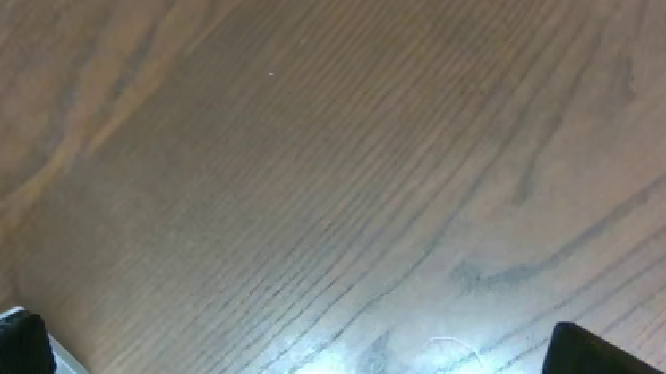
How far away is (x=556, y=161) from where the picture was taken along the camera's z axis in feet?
0.922

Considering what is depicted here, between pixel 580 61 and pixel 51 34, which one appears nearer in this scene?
pixel 51 34

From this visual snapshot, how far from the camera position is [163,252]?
0.893 ft

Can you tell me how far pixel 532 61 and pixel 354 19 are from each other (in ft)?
0.310

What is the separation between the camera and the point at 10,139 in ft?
0.849

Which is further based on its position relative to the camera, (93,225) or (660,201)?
(660,201)

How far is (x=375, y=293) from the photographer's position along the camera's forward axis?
0.930ft

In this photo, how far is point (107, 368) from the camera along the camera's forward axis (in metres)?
0.278

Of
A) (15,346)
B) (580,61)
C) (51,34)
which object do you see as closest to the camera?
(15,346)

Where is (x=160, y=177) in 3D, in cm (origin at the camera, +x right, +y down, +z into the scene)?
(-9.2, -0.5, 26.7)

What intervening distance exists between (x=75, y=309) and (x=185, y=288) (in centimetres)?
6.2

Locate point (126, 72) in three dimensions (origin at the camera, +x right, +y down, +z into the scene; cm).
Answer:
(-10.7, -6.0, 25.9)

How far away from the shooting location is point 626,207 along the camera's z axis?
287 millimetres

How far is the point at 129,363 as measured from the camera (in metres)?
0.279

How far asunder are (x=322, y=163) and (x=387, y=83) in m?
0.053

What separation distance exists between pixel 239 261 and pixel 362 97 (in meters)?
0.108

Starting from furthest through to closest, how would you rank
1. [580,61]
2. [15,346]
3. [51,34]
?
[580,61] > [51,34] > [15,346]

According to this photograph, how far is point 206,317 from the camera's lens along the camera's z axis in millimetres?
278

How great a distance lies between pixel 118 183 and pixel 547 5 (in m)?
0.241

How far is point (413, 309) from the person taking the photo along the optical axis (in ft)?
0.939

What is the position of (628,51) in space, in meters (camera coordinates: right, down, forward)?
(0.152, -0.070, 0.276)

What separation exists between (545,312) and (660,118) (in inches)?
4.66

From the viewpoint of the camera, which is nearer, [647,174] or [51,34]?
[51,34]
